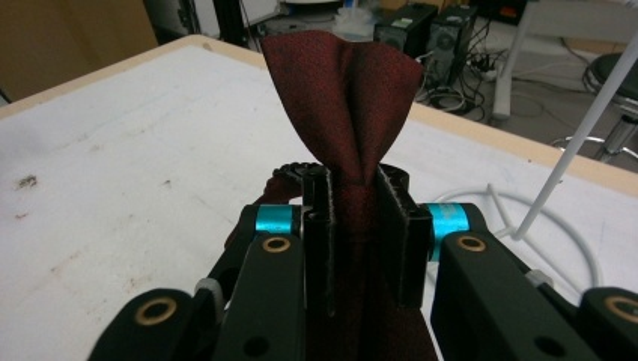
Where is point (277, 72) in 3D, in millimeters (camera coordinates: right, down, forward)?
(-12, -33, 99)

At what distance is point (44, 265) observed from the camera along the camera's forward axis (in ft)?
0.892

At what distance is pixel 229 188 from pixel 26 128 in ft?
1.051

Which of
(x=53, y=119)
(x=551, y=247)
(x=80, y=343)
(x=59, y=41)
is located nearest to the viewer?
(x=80, y=343)

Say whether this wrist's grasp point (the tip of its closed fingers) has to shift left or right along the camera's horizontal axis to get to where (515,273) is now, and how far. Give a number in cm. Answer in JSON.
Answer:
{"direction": "right", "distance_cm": 2.7}

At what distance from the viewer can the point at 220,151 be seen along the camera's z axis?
1.227ft

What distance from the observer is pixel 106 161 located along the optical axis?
369 millimetres

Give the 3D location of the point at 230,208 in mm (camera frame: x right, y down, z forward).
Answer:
(-83, 27, 310)

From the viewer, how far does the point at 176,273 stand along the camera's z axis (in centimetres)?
26.3

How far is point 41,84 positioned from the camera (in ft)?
4.641

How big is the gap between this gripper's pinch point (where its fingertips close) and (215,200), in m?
0.232

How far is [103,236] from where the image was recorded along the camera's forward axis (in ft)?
0.954

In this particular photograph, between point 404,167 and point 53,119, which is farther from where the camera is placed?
point 53,119

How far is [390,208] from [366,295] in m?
0.029

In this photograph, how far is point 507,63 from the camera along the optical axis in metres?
1.658

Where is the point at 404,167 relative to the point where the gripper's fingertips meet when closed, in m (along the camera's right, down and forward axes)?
(0.081, -0.019, 0.230)

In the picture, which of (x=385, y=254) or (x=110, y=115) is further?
(x=110, y=115)

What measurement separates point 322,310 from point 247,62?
0.550m

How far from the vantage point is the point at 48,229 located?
0.984 feet

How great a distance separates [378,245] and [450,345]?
3.4cm

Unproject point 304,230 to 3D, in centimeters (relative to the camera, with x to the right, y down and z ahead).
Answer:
(-0.3, 1.2, 7.8)

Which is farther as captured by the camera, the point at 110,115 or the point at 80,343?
the point at 110,115

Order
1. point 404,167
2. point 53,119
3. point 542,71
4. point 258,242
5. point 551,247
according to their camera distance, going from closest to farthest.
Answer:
point 258,242 < point 551,247 < point 404,167 < point 53,119 < point 542,71

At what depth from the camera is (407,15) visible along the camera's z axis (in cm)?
153.9

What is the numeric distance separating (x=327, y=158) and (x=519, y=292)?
0.206 ft

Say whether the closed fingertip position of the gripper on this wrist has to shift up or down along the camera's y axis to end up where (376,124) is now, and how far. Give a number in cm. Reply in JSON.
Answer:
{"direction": "up", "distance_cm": 2.4}

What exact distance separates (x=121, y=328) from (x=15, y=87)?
1.836 m
